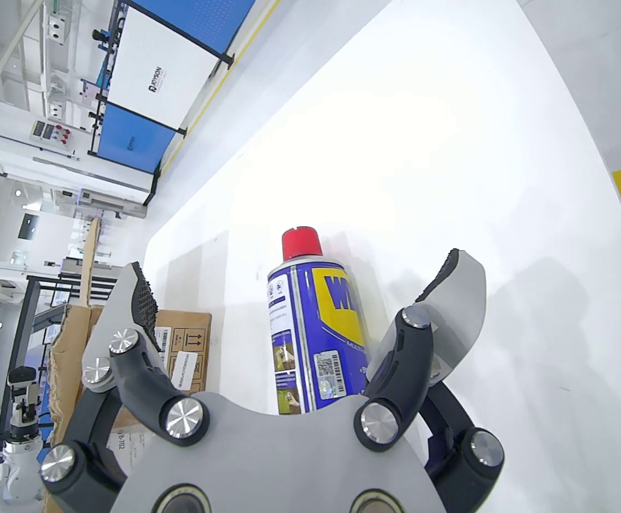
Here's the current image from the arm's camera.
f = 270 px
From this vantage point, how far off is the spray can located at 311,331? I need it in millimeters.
The camera is 171 millimeters from the spray can located at 311,331.
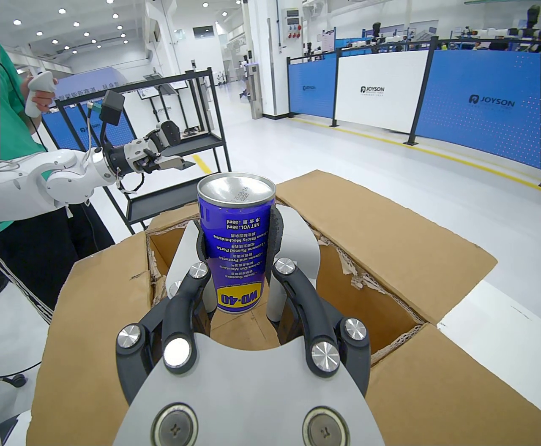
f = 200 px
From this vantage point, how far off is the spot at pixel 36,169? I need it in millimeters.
The camera is 357 millimeters from the spot at pixel 36,169.
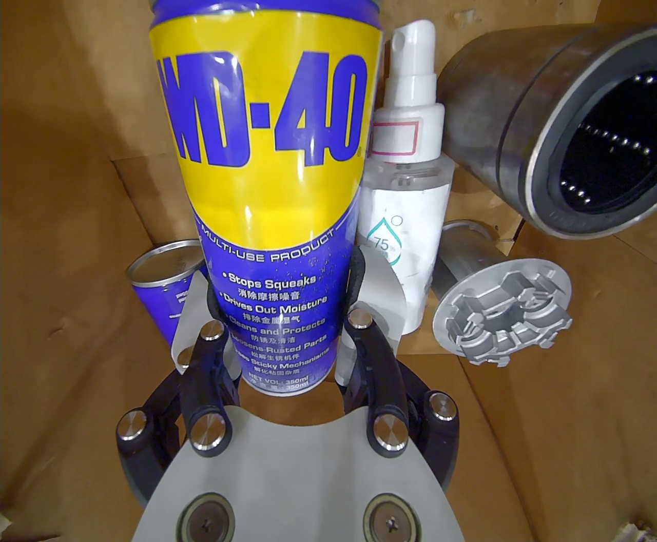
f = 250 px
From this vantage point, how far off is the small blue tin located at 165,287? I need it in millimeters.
The camera is 133 millimeters from the small blue tin located at 165,287.
